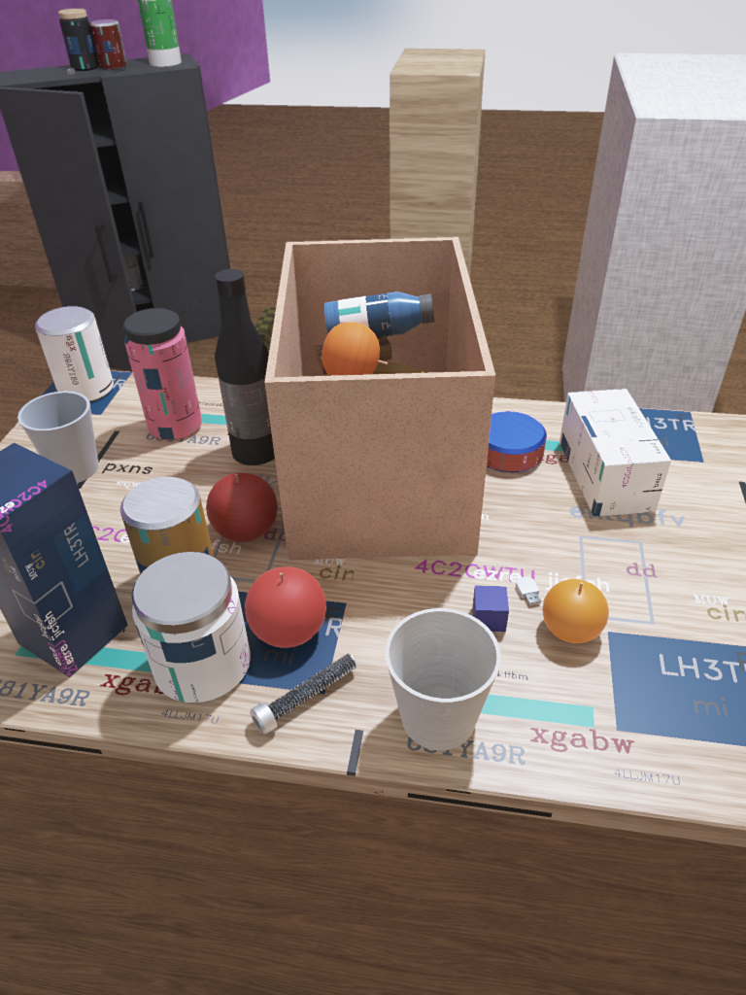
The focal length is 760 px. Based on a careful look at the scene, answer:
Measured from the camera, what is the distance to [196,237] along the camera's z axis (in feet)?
7.827

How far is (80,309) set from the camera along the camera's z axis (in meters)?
1.005

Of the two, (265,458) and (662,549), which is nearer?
(662,549)

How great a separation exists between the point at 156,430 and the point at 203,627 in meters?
0.409

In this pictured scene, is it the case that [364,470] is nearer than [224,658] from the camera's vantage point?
No

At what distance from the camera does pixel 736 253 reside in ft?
5.187

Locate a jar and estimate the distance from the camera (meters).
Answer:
(191, 626), 0.607 meters

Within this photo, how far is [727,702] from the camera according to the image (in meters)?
0.662

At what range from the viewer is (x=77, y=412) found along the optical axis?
909 millimetres

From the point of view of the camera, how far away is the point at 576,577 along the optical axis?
30.55 inches

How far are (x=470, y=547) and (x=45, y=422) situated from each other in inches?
20.58

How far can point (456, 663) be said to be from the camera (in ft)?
2.149

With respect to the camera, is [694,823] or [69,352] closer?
[694,823]

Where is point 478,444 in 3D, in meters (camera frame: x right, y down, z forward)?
(0.098, -0.049, 0.708)

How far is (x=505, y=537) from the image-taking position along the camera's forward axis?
0.822 metres

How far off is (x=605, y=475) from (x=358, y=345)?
294mm

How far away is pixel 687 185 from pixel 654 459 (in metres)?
0.973

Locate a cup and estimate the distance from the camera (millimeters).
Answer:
[64,439], 856 millimeters

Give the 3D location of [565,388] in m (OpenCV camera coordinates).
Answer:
(0.575, -0.326, 2.268)
